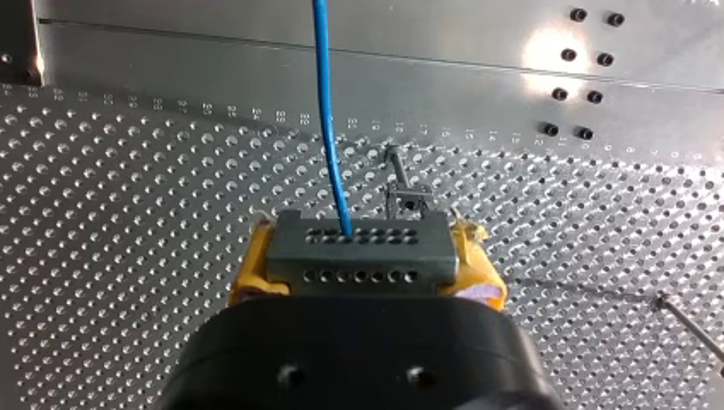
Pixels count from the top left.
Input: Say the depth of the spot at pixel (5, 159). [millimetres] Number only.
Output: 467
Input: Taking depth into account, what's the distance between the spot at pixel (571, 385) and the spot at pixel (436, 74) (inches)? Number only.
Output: 14.3
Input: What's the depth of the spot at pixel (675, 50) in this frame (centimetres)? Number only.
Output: 42.8
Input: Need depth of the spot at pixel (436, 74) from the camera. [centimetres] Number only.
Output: 43.7
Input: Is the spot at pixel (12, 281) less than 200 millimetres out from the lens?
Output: no
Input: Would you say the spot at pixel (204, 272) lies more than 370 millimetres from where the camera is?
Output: yes
